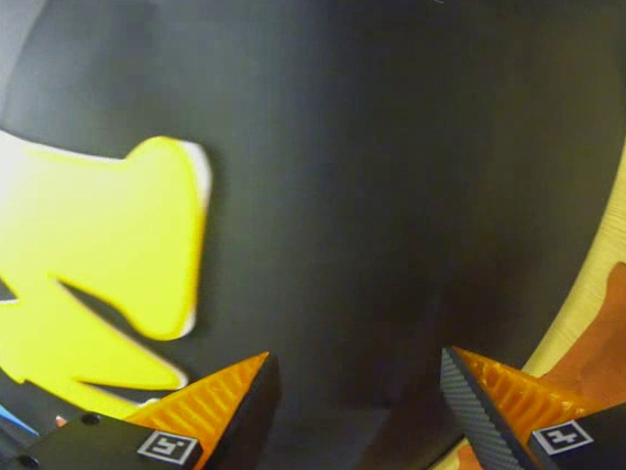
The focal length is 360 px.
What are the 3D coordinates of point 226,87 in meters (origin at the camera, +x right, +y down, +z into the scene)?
(-0.043, -0.076, 0.148)

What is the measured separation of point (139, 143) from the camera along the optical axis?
6.14 inches

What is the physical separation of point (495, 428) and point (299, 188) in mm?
137

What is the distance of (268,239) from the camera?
17.3cm

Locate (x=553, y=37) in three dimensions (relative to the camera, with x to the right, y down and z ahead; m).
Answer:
(0.135, -0.125, 0.135)

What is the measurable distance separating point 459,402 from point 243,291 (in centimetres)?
12.0

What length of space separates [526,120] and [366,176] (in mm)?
95

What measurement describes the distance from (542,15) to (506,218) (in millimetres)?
139

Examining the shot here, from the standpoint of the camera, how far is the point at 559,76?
0.143 metres

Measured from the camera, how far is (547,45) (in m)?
0.137

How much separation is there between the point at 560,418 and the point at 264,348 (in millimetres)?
157

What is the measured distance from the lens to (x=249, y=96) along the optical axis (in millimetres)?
150

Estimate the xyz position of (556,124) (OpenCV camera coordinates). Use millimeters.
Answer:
(134, -67, 153)

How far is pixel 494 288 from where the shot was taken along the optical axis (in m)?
0.185

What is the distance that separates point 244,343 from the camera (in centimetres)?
19.3

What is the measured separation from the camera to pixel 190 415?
0.307ft

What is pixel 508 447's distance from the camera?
66mm
